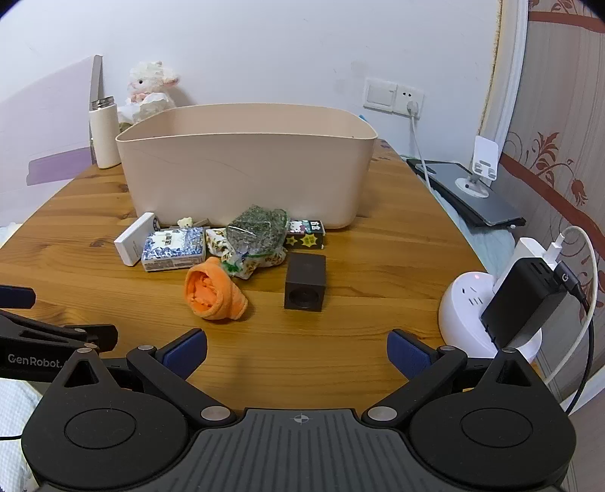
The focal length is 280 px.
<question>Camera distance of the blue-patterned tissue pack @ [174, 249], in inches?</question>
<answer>10.0 inches</answer>
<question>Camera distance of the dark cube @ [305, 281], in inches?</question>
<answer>8.7 inches</answer>
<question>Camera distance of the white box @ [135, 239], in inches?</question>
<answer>10.1 inches</answer>
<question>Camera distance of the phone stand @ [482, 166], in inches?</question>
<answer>21.0 inches</answer>
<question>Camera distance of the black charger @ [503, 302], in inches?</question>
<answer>6.6 inches</answer>
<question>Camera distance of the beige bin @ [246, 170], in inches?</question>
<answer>10.3 inches</answer>
